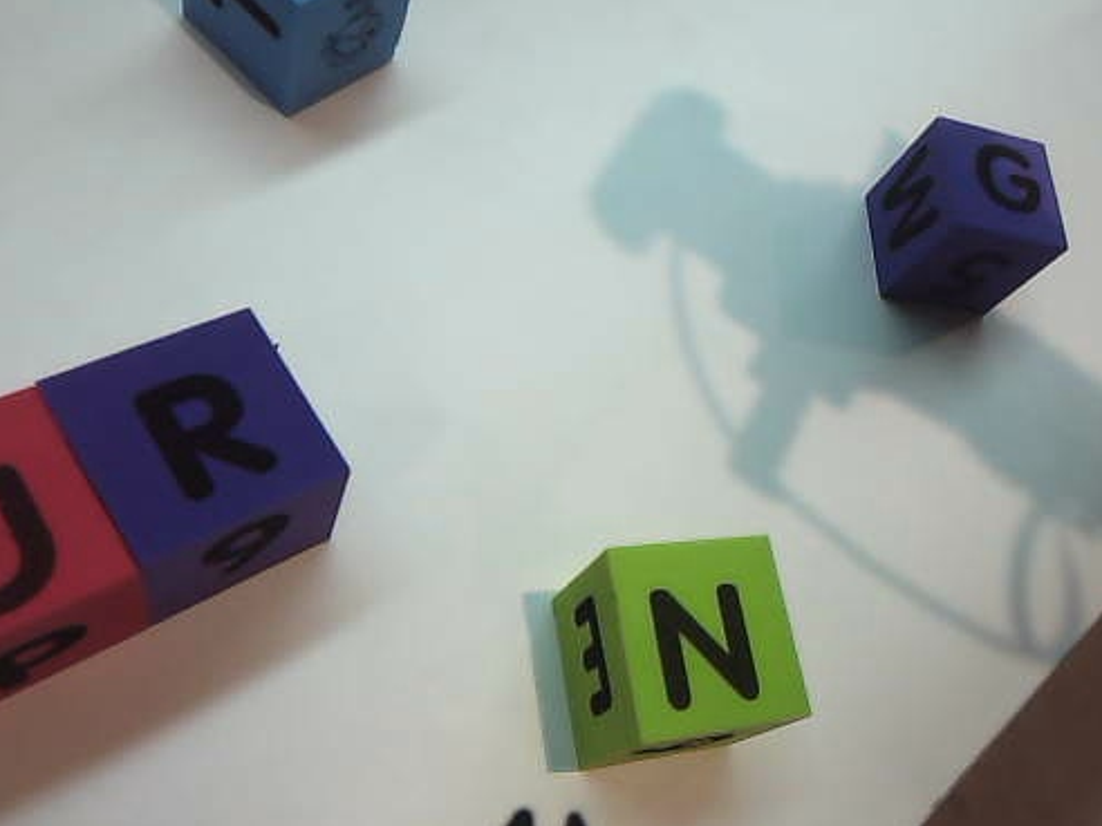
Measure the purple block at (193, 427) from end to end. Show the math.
Real size: about 6.5 cm
Edge pixels: (151, 343), (264, 568)
Apparent size = sqrt((264 - 151)^2 + (568 - 343)^2) = 252 px
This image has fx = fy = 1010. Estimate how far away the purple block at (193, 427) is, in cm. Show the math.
Distance = focal length * real size / apparent size = 1010 * 6.5 / 252 = 26.1 cm
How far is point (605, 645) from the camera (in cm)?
26.8
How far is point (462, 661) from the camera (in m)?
0.291
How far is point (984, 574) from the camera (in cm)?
37.2
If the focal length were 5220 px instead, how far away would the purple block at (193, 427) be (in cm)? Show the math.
Distance = focal length * real size / apparent size = 5220 * 6.5 / 252 = 134.6 cm
